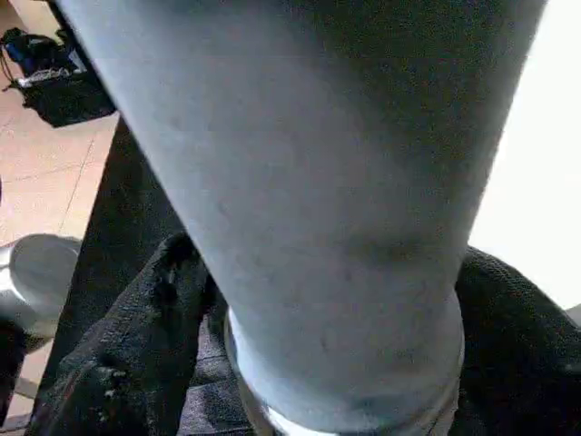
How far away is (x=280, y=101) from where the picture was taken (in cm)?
3.8

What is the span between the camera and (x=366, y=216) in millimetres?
46

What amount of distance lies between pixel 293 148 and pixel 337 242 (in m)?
0.014

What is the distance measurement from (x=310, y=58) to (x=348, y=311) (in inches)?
1.46

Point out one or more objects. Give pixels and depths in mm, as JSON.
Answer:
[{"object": "leg", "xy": [336, 182], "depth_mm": 43}]

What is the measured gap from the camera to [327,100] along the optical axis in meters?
0.037

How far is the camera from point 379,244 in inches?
1.91

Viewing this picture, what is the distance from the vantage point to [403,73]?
0.118 feet

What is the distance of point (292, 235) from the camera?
4.8 centimetres

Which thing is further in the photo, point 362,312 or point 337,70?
point 362,312

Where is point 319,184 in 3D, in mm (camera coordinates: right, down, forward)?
(3, -4, 43)

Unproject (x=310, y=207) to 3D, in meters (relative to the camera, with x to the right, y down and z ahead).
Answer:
(0.002, -0.002, 0.045)

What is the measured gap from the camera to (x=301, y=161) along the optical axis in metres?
0.041

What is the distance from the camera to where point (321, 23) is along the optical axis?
1.33 inches

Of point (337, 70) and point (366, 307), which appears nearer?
point (337, 70)
